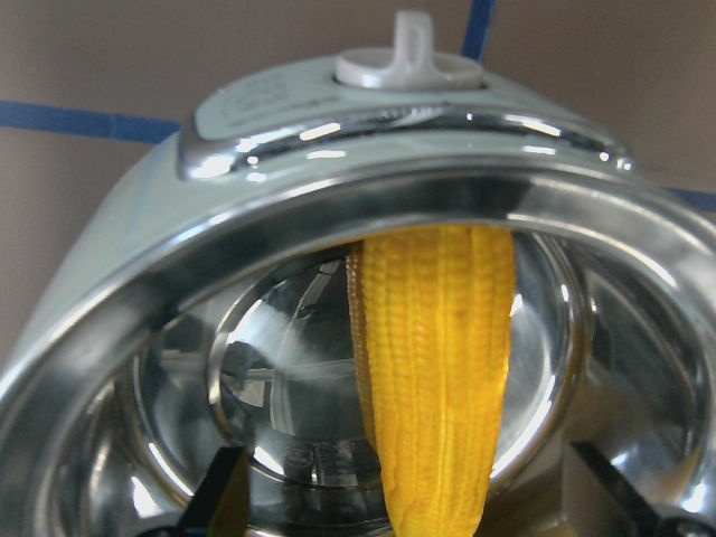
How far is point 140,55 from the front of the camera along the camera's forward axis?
0.194m

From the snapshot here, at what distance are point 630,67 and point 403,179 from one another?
0.189 metres

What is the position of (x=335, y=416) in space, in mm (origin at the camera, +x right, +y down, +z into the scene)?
(-13, 69, 238)

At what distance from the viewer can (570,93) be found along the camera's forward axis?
23.3 centimetres

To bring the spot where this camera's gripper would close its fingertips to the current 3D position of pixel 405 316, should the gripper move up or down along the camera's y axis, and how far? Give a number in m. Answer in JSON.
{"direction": "up", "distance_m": 0.044}

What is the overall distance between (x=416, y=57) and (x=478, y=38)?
3.79 inches

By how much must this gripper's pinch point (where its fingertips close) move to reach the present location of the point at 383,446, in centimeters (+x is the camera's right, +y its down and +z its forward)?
(-0.4, 0.7, 2.9)

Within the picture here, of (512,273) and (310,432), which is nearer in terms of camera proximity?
(512,273)

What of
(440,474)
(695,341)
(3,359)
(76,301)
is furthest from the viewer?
(3,359)

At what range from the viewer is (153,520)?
129 mm

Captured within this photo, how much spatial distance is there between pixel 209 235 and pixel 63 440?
62mm

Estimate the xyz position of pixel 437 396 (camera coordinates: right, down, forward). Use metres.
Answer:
(0.024, 0.042, 0.167)

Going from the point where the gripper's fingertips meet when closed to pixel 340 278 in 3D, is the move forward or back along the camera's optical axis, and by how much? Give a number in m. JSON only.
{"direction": "forward", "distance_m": 0.044}

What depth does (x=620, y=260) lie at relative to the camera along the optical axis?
12.5 cm

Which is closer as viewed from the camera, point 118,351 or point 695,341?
point 118,351

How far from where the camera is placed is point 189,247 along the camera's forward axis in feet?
0.331

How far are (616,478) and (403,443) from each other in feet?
0.246

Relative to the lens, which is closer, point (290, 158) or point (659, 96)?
point (290, 158)

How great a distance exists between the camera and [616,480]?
12.1 centimetres

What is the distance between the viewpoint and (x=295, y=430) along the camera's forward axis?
0.237 metres

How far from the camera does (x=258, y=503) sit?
232 millimetres

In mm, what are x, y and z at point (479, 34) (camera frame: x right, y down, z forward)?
(48, -97, 214)

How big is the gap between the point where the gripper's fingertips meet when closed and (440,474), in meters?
0.032

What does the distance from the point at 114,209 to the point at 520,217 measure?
0.093 meters

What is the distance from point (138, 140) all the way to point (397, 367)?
13.6 centimetres

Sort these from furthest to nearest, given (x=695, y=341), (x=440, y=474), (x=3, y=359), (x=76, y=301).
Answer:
1. (x=3, y=359)
2. (x=440, y=474)
3. (x=695, y=341)
4. (x=76, y=301)

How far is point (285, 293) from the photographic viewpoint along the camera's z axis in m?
0.206
